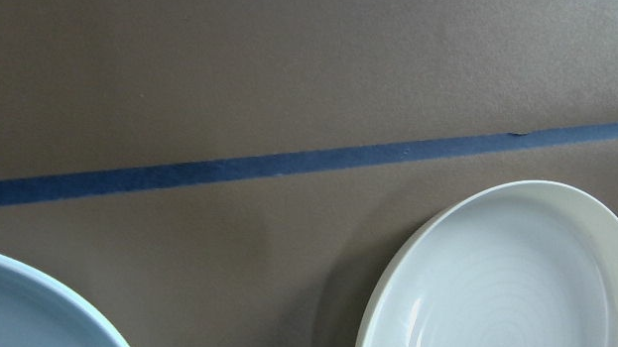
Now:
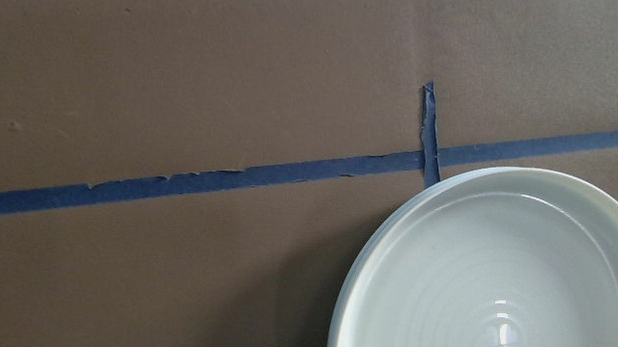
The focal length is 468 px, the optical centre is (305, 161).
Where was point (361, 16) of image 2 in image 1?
out of view
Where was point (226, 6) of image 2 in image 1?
out of view
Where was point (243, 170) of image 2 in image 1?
out of view
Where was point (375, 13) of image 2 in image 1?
out of view
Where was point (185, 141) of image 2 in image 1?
out of view
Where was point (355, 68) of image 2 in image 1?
out of view
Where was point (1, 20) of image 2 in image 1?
out of view
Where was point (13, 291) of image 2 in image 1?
out of view
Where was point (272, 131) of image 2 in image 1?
out of view
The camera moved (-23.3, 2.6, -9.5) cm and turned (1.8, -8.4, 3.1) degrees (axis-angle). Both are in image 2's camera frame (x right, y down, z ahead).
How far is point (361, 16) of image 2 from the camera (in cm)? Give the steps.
In image 1: out of view, so can't triangulate
Depth by eye ≈ 25.4 cm
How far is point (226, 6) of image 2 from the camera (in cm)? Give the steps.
In image 1: out of view, so can't triangulate
Depth by eye ≈ 24.1 cm
